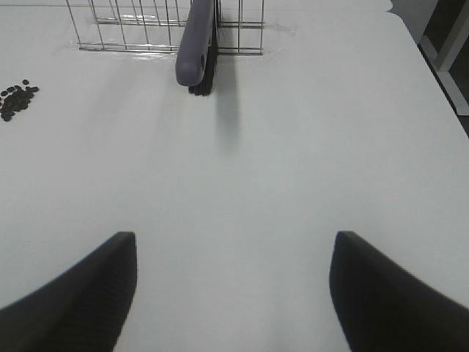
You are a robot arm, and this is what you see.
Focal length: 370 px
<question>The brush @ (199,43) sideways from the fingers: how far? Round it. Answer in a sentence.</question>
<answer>Measured sideways from the fingers, the position of the brush @ (199,43) is 3 centimeters to the left.</answer>
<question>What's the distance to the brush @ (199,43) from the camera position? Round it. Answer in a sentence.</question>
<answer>The z-distance from the camera to the brush @ (199,43) is 39 centimeters.</answer>
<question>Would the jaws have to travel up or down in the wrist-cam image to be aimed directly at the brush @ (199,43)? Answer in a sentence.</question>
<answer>To line up on the brush @ (199,43), the camera view shows the gripper should go up.</answer>
